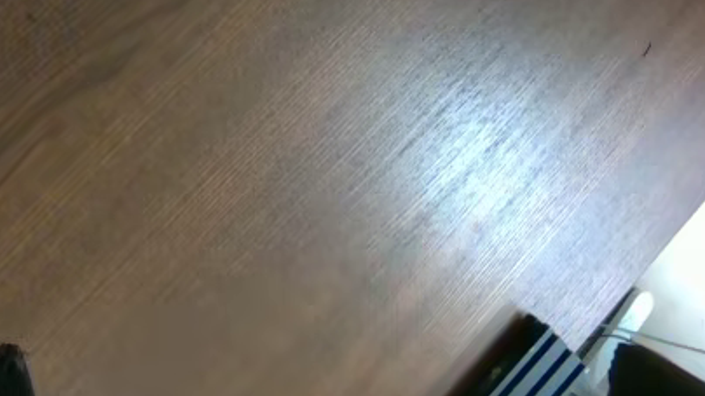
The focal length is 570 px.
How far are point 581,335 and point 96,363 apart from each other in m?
0.36

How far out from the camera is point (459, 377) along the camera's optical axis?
43.1 centimetres

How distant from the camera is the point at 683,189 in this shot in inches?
18.74

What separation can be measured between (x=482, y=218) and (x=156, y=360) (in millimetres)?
233

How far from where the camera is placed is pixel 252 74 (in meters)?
0.31

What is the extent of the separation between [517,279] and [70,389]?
30.8cm

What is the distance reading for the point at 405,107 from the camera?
1.174ft

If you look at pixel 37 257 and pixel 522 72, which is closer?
pixel 37 257

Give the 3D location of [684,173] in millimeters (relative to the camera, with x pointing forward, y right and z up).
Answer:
(472, 264, 20)

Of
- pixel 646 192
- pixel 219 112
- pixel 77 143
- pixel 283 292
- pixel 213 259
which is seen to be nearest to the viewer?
pixel 77 143

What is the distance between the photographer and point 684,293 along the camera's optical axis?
20.97 inches

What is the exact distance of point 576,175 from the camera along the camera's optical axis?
42.8 centimetres

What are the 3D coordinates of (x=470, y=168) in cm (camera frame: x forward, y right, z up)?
(38.9, 7.8, 2.0)

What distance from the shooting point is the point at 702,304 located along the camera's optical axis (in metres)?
0.55

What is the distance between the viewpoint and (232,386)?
35.8 centimetres

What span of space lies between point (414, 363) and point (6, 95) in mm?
309

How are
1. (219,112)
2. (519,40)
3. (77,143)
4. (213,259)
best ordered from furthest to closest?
(519,40) → (213,259) → (219,112) → (77,143)

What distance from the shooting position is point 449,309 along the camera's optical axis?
0.41 metres

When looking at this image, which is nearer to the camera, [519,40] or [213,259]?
[213,259]

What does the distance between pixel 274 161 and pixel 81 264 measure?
0.12 metres

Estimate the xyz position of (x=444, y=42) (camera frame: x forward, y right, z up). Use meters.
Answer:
(0.357, 0.057, 0.098)

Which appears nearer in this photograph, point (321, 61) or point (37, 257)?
point (37, 257)

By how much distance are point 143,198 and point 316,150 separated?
0.10 metres
